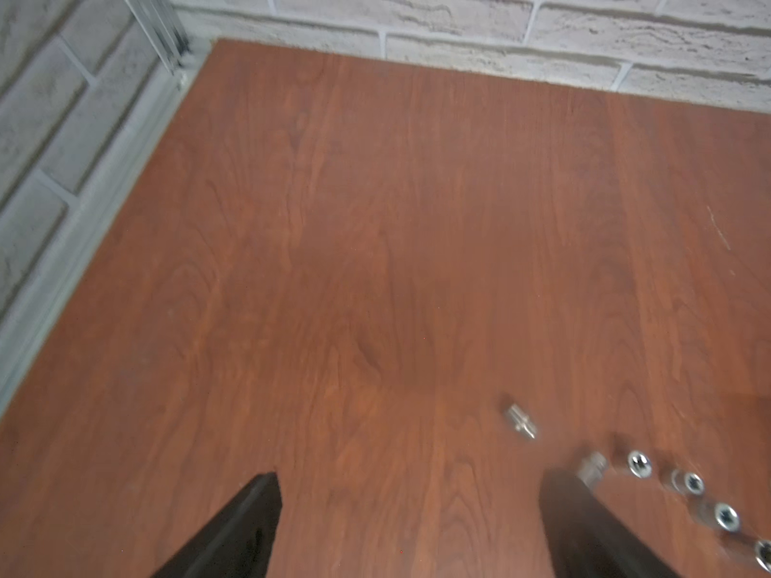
<question>Tell me how far the end effector's fingertips are from the sockets @ 639,464.</question>
<answer>23.0 cm</answer>
